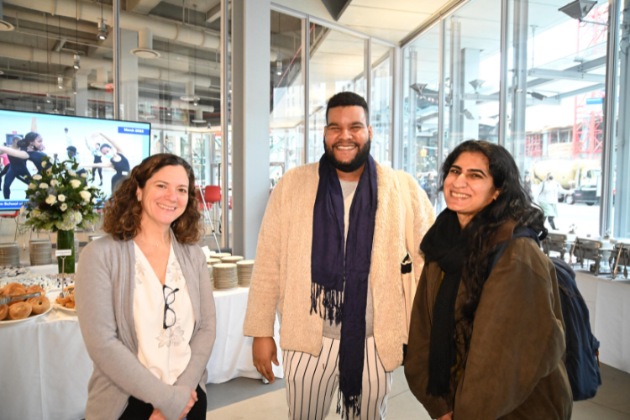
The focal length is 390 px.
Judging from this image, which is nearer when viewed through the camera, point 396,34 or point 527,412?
point 527,412

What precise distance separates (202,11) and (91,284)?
15.2 ft

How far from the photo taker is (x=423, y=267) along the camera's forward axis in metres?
1.41

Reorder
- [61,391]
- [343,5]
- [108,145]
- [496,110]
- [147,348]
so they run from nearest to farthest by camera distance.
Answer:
[147,348]
[61,391]
[108,145]
[496,110]
[343,5]

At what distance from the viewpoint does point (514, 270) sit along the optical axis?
1066mm

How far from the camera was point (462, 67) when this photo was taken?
570 centimetres

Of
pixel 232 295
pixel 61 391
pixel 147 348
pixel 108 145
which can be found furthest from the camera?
pixel 108 145

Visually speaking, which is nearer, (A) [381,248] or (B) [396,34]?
(A) [381,248]

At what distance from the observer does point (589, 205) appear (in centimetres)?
394

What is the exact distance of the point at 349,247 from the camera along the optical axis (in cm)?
152

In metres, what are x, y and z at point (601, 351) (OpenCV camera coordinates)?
(2.16, 1.07, 2.92)

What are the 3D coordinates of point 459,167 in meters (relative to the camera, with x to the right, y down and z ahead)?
(0.48, -0.14, 1.28)

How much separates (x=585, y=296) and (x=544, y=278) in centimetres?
253

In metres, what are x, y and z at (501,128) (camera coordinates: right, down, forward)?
(2.32, -1.01, 4.82)

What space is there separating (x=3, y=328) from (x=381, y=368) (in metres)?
1.95

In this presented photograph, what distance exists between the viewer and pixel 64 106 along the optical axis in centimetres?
399

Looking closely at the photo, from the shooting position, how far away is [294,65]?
237 inches

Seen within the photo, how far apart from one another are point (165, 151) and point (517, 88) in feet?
14.2

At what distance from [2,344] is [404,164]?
6.40 m

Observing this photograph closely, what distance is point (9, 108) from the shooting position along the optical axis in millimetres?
3646

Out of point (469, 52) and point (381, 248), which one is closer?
point (381, 248)

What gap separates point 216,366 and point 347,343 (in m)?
1.76

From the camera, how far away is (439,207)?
21.2 ft
